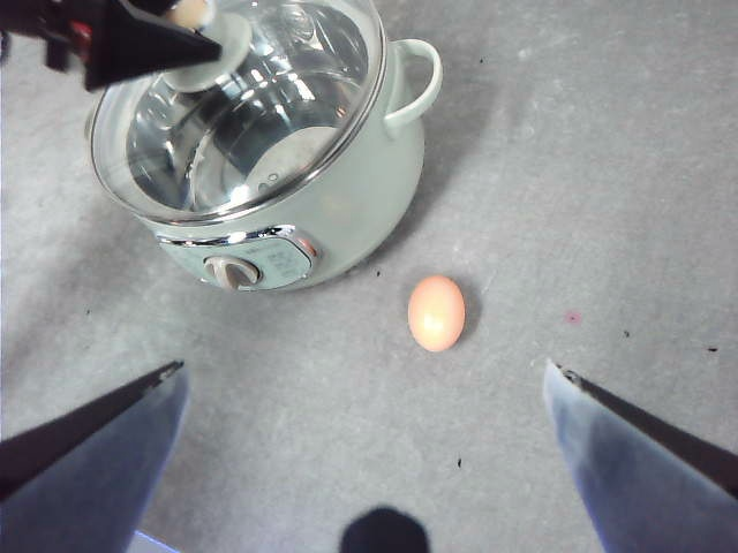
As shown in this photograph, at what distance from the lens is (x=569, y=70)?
47.8 centimetres

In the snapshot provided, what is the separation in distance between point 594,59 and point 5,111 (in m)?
0.745

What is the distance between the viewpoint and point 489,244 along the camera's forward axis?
1.409ft

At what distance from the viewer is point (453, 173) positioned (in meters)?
0.468

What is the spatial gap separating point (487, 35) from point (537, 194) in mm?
197

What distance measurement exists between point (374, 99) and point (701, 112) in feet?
0.906

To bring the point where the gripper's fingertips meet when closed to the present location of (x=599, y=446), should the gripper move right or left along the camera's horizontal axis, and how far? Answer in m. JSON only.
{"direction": "right", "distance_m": 0.046}

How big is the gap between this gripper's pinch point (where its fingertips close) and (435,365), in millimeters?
274

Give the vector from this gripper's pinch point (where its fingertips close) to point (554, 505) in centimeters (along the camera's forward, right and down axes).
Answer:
(20.6, 11.4, 12.4)

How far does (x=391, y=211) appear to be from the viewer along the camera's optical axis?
41.3 centimetres

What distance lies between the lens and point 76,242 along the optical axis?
563mm

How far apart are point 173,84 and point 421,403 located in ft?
0.994

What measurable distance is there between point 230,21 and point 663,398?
1.298 ft

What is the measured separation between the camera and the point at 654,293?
0.376 metres

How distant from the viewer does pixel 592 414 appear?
0.366ft

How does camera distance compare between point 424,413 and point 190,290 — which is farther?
point 190,290

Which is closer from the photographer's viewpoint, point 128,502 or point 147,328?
point 128,502

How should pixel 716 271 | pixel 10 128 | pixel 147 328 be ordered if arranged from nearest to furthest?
pixel 716 271, pixel 147 328, pixel 10 128

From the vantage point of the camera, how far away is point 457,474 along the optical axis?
0.364m

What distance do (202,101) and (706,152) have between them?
1.382 feet

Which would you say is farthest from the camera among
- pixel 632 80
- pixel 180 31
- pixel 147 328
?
pixel 147 328

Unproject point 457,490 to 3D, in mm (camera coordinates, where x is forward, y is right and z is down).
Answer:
(359, 54, 149)

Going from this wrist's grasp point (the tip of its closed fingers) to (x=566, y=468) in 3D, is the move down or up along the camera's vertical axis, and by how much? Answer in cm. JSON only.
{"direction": "down", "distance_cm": 10.2}

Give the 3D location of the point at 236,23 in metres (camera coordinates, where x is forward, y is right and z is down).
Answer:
(0.376, -0.102, -0.181)

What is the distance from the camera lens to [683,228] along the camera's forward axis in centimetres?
38.9

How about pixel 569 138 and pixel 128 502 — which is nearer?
pixel 128 502

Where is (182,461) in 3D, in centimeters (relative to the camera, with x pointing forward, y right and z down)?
(42.5, -15.9, 15.2)
